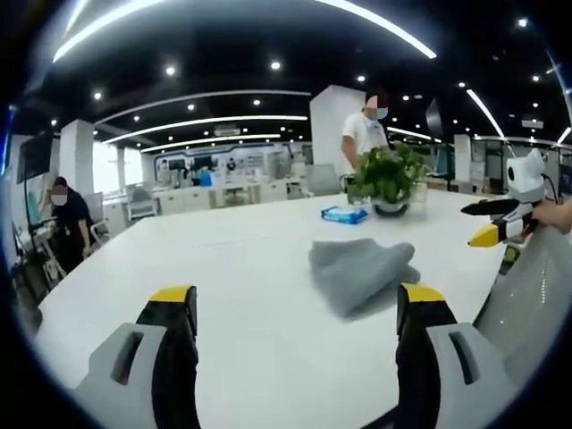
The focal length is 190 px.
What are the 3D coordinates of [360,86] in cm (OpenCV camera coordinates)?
(156.7, -283.4, 355.5)

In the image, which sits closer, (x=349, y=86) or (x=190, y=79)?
(x=190, y=79)

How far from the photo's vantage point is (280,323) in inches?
9.38

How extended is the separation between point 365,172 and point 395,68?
145.44 inches

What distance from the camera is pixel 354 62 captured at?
266.5 cm

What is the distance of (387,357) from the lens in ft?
0.50

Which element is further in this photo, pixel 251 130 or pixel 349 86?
pixel 251 130

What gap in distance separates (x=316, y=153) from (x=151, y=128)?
4.80m

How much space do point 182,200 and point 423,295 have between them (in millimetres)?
2831

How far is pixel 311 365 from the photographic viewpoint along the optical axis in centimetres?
16.3

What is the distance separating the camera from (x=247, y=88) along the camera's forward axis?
3485 millimetres

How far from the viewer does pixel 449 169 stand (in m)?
1.49

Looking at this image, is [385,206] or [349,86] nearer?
[385,206]

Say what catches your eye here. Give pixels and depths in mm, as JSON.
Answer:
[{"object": "white tabletop", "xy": [223, 268], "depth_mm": 403}]

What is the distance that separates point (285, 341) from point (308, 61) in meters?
3.82

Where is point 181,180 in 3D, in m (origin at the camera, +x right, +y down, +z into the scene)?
(-3.426, -0.835, 5.091)

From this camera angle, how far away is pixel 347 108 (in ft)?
11.26

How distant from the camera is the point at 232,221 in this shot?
0.81 meters
